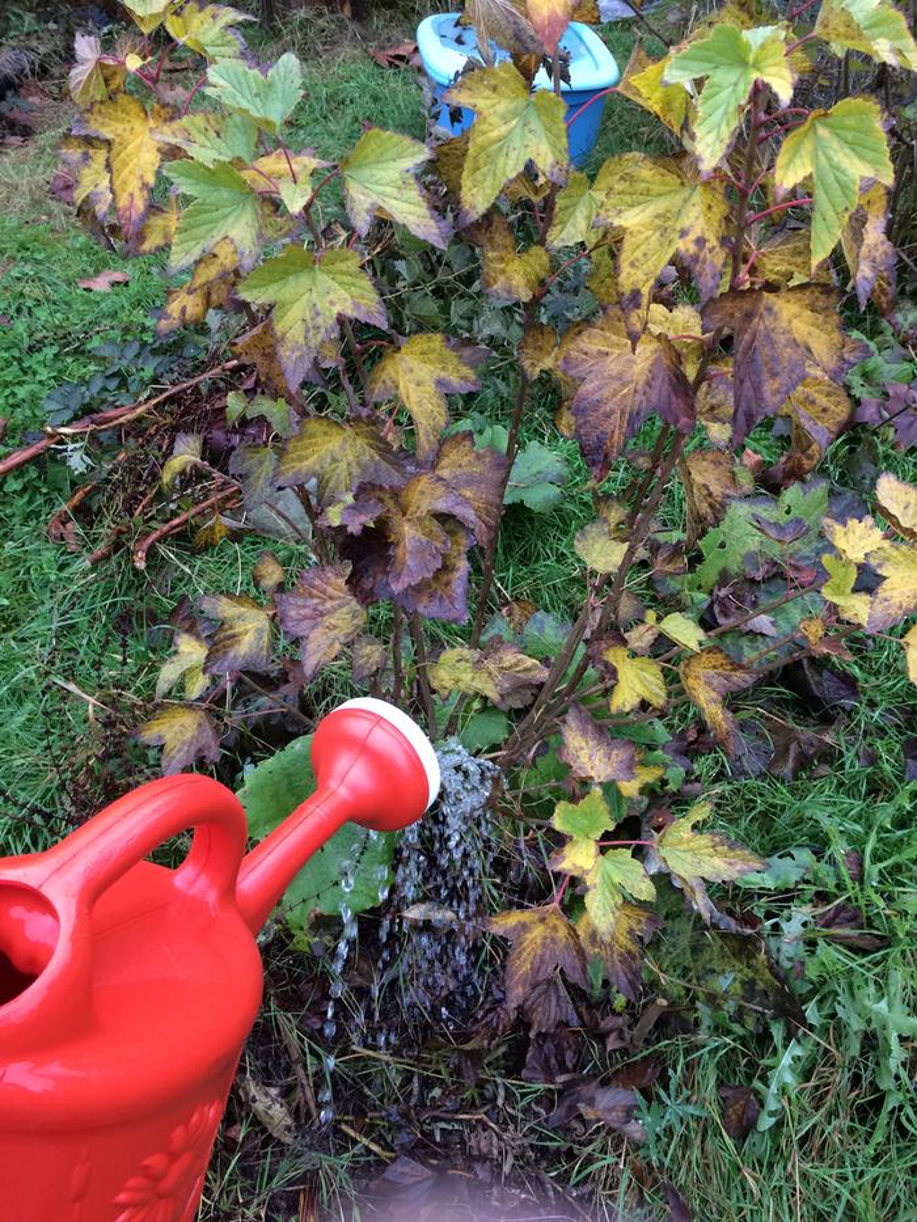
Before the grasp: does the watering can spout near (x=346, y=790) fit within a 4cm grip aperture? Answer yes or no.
No.
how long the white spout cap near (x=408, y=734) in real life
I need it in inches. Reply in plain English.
Measured end to end, the white spout cap near (x=408, y=734) is approximately 3.3in.
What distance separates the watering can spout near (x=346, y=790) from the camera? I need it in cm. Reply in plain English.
Looking through the camera, the watering can spout near (x=346, y=790) is about 112.1cm away.
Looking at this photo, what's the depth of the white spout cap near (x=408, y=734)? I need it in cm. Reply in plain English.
Seen from the camera, the white spout cap near (x=408, y=734) lies at a depth of 113.4cm.
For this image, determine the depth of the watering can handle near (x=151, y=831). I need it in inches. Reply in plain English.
The estimated depth of the watering can handle near (x=151, y=831) from the camera is 35.8in.
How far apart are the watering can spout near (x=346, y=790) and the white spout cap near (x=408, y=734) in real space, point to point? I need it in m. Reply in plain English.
Straight-line distance, the watering can spout near (x=346, y=790) to the white spout cap near (x=408, y=734): 0.061m.
